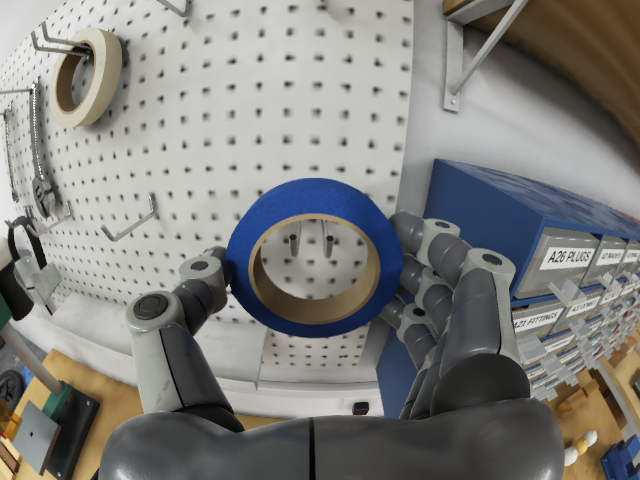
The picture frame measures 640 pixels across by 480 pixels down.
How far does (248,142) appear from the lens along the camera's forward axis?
0.203 meters

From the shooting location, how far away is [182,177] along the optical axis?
21.5 cm

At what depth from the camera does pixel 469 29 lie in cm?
15.8

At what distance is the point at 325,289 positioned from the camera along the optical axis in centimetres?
28.3

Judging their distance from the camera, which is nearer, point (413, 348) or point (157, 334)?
point (157, 334)

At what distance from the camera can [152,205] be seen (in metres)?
0.222

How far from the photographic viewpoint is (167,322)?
8.2cm

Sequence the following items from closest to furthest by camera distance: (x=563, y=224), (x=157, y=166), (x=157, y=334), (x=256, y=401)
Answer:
(x=157, y=334)
(x=563, y=224)
(x=157, y=166)
(x=256, y=401)

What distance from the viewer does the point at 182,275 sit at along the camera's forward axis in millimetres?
115

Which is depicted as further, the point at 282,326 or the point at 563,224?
the point at 282,326

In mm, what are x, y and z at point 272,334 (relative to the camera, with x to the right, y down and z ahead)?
(-67, 133, 323)

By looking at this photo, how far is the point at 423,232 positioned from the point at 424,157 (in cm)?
14.9

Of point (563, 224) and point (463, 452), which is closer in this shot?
point (463, 452)

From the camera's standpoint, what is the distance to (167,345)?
0.070 metres

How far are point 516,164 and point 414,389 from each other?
297 millimetres

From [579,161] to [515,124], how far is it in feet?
0.593

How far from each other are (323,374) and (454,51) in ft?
1.736

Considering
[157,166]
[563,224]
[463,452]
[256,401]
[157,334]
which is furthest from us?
[256,401]

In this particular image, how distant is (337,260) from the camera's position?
0.866 ft

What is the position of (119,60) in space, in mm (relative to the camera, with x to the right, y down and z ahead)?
(-197, -177, 135)

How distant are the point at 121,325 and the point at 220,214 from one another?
0.255 m

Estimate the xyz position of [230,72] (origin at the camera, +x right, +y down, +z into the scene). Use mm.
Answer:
(-79, -148, 170)

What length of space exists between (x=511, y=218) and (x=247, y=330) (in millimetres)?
314
